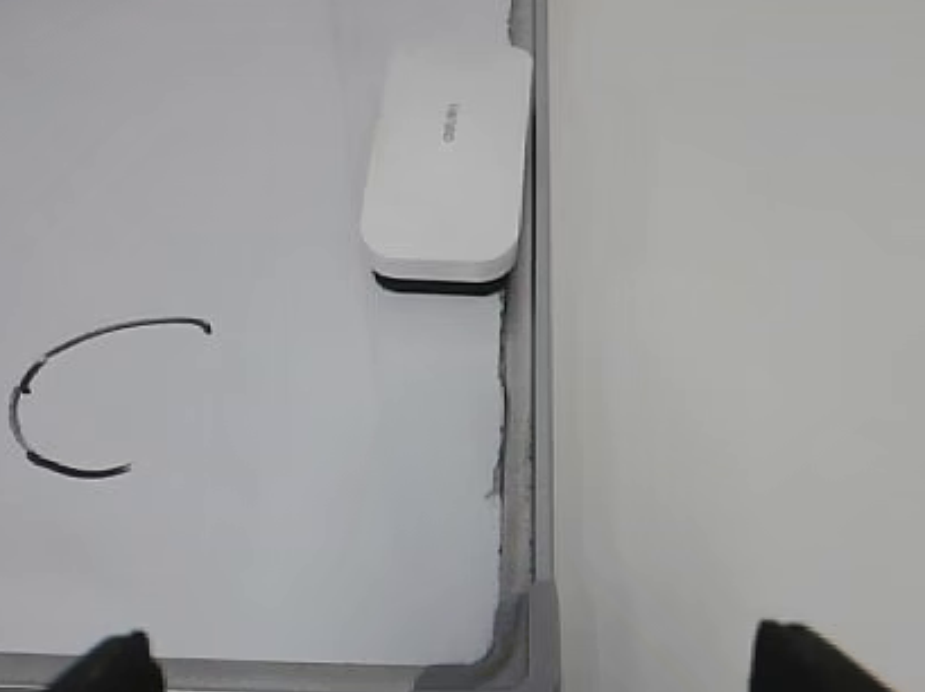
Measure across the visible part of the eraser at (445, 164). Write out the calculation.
True size ~ 6.4 cm
Edge pixels: (370, 160), (528, 170)
Size in the image = sqrt((528 - 370)**2 + (170 - 160)**2) = 158 px
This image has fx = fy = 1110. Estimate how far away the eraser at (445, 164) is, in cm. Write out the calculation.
Distance from the camera = focal length * true size / size in the image = 1110 * 6.4 / 158 = 45.0 cm
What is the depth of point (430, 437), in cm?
39.6
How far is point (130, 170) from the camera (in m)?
0.479
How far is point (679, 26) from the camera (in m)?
0.539
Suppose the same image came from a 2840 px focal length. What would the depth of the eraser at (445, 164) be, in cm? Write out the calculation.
Distance from the camera = focal length * true size / size in the image = 2840 * 6.4 / 158 = 115.0 cm
